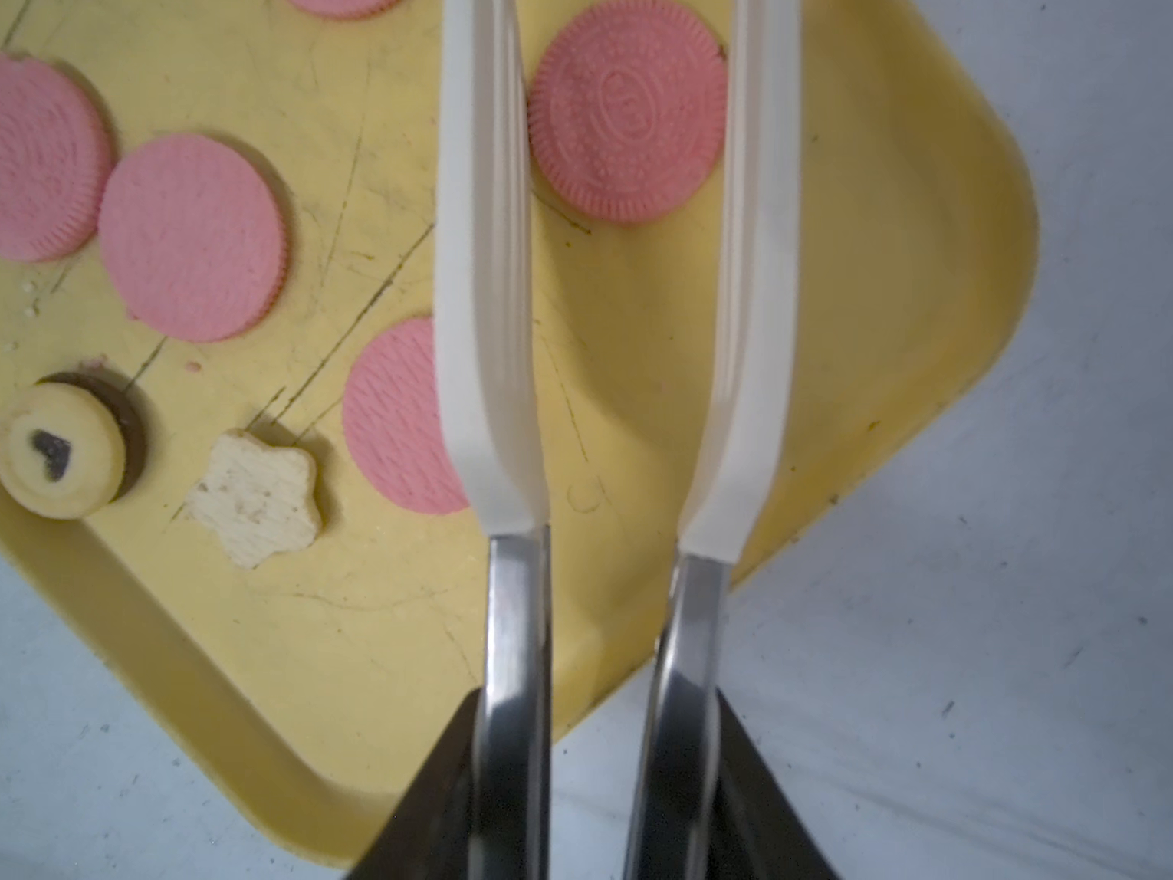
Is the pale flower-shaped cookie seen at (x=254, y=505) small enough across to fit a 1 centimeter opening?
No.
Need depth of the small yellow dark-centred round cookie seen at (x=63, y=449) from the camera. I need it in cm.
12.1 centimeters.
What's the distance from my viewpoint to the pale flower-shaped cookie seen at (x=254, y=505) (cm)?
12.2 centimeters.
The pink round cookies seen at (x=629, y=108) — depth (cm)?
11.2 centimeters.
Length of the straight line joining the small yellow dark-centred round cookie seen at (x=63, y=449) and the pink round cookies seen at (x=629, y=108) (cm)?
15.0 centimeters.
